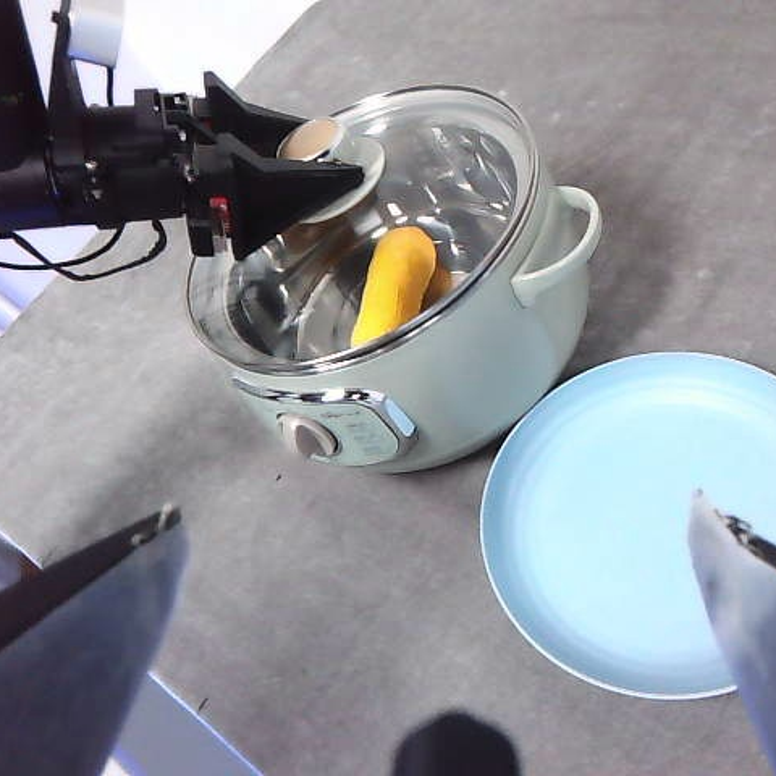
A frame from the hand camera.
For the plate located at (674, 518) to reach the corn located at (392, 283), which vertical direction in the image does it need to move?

up

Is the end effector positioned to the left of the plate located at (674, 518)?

Yes

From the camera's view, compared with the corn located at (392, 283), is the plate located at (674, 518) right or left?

right

